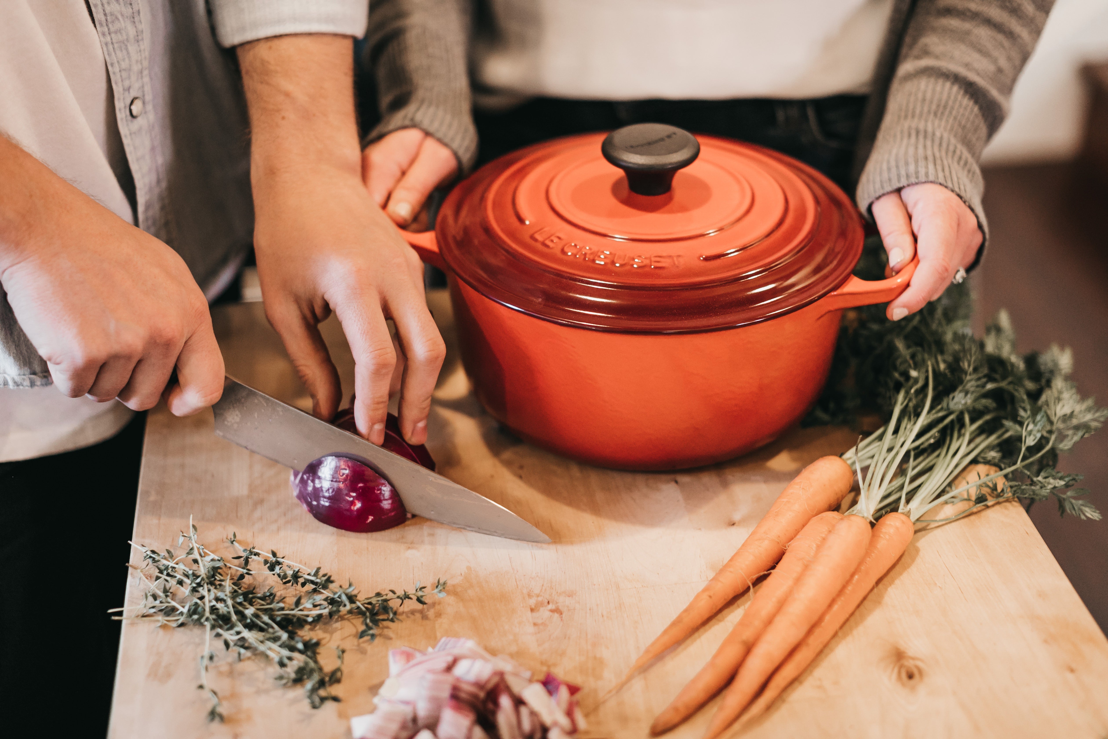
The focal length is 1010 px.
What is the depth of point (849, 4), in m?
0.69
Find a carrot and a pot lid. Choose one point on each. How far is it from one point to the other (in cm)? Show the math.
Carrot: pixel (759, 550), depth ≈ 55.1 cm
Pot lid: pixel (649, 233), depth ≈ 55.7 cm
Gap in the image plane ≈ 18.3 cm
Depth gap = 55.7 - 55.1 = 0.6 cm
Straight-line distance = √(gap in the image plane² + depth gap²) = √(18.3² + 0.6²) = 18.3 cm
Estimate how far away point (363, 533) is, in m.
0.57
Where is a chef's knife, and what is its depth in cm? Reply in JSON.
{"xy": [325, 440], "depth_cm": 55.3}
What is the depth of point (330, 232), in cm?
55.9
